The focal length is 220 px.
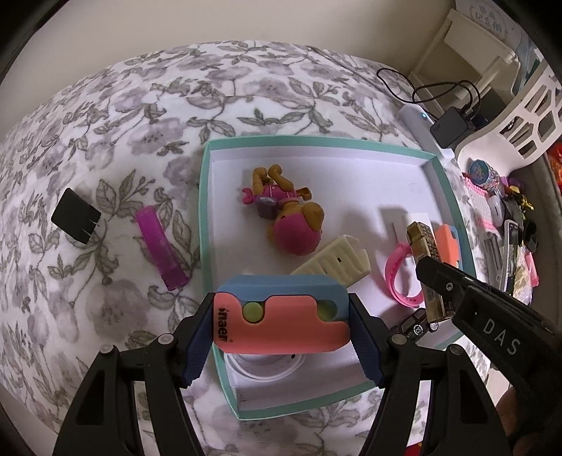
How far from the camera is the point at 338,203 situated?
0.208 metres

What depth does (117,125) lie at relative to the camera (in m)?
0.199

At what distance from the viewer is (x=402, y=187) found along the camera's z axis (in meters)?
0.231

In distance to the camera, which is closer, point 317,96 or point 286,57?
point 317,96

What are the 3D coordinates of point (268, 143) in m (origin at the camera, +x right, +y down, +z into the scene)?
(-0.011, -0.094, 0.192)

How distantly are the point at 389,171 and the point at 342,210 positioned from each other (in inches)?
3.84

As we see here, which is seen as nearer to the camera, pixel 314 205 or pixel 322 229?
pixel 314 205

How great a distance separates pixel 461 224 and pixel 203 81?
40.7cm

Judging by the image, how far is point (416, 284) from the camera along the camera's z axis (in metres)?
0.199

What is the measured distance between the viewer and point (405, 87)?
1.107 feet

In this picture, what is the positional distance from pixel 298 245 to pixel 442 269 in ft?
0.338

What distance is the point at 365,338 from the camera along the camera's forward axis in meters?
0.084

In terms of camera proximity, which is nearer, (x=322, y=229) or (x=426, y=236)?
(x=426, y=236)

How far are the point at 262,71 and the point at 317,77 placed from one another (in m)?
0.090

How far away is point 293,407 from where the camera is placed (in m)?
0.131

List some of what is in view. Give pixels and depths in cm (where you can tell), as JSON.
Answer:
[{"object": "pink-and-blue toy block", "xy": [281, 315], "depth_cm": 10.2}, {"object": "purple lighter", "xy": [159, 253], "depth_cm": 16.4}, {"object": "teal-rimmed white tray", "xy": [202, 196], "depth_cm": 16.3}, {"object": "black plug", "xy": [75, 216]}]

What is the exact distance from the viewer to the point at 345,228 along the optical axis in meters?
0.202

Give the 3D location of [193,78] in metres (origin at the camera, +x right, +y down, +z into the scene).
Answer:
(-0.133, -0.249, 0.239)
